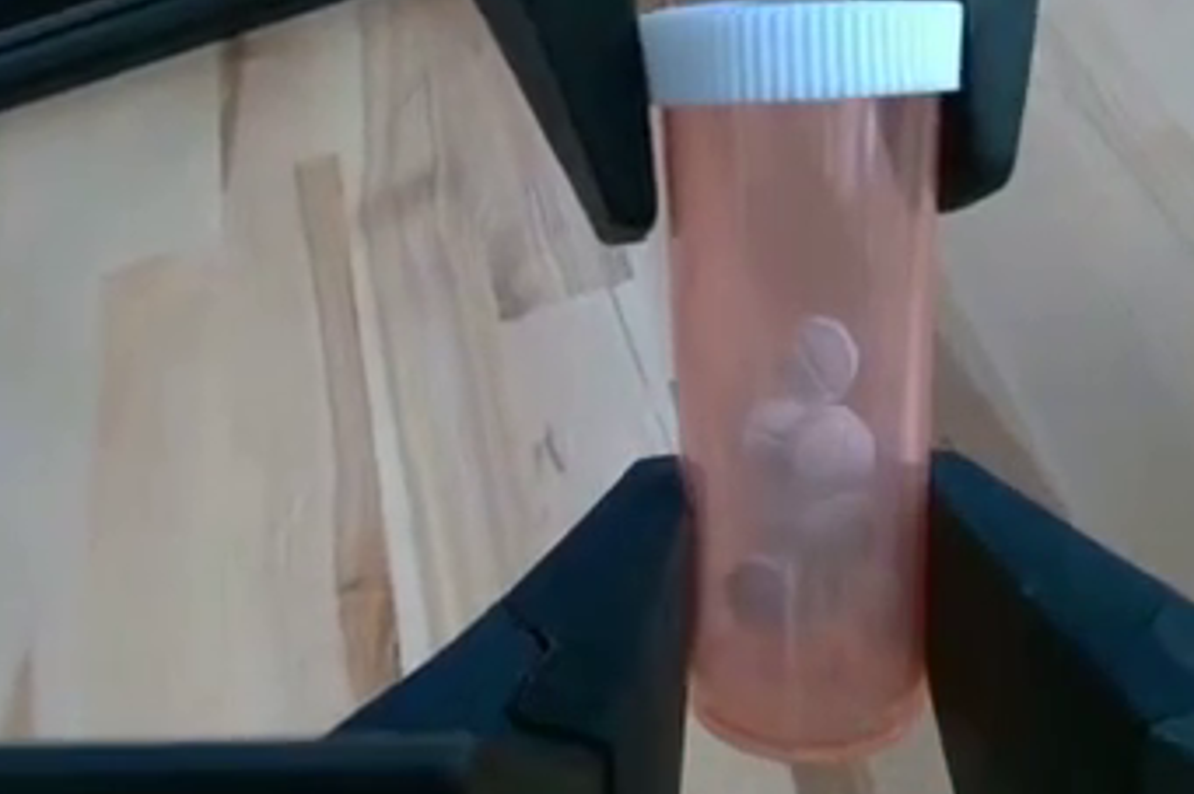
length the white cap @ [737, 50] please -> Approximately 2.5 cm.
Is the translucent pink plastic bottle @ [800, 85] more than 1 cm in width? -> Yes.
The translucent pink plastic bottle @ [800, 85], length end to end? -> Approximately 6.1 cm.
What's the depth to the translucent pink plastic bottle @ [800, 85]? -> Approximately 8.5 cm.
